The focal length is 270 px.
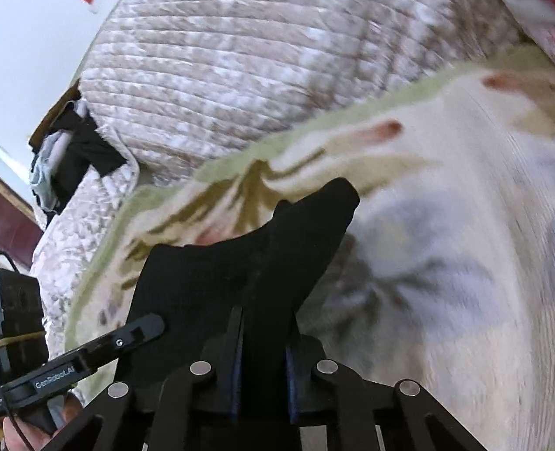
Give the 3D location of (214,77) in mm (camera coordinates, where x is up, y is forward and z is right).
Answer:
(277, 439, -112)

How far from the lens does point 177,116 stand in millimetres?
509

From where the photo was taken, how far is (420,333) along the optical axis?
13.5 cm

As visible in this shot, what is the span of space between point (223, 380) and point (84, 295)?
52.8cm

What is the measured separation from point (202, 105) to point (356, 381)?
52.0cm

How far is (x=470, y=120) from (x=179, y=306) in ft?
1.034

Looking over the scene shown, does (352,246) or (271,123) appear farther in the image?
(271,123)

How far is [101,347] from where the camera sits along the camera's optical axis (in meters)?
0.140

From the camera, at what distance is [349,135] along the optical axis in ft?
1.012

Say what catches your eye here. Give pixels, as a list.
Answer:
- pants (196, 286)

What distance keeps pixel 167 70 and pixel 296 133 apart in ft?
1.022

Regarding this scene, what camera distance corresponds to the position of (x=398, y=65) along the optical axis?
12.87 inches

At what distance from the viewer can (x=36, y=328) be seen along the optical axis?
151mm

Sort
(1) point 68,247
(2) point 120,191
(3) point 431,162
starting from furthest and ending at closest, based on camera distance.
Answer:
(2) point 120,191 > (1) point 68,247 > (3) point 431,162

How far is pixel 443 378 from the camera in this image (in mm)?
108

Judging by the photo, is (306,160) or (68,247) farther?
(68,247)

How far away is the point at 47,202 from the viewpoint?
59.3 centimetres

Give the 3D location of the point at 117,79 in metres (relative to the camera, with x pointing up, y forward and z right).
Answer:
(0.360, 0.492, -0.372)
